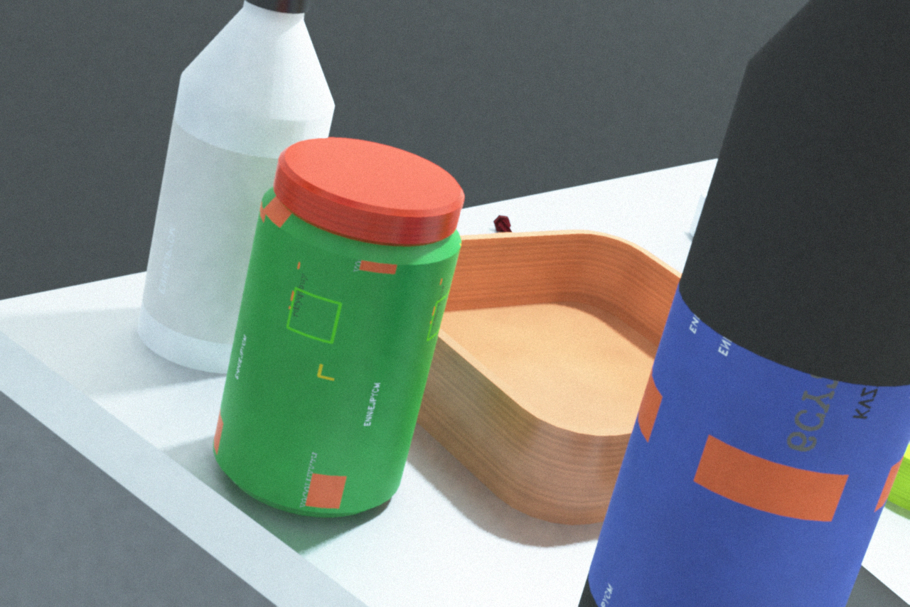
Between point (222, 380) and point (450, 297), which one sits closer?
point (222, 380)

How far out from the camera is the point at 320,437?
0.657m

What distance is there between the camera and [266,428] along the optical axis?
0.661 metres

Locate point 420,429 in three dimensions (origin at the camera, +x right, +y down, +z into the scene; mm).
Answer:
(-15, 56, 765)

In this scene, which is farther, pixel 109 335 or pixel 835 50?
pixel 109 335

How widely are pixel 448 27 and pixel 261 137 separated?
3.385 m

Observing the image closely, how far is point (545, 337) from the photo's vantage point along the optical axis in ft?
2.885

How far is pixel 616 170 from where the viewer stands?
3373 mm

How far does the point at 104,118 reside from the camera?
2981mm

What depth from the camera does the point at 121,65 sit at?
326.0cm

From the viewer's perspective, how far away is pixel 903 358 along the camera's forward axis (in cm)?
52.7

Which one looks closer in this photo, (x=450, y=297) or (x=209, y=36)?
(x=450, y=297)

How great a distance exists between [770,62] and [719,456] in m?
0.125

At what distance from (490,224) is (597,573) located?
441mm

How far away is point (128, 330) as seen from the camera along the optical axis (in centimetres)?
78.6

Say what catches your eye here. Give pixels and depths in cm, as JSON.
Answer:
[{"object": "jar", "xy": [338, 325], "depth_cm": 63.8}]

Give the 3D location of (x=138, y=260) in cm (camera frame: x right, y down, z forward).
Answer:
(-45.9, -6.2, 249.0)

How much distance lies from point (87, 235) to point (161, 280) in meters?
1.815
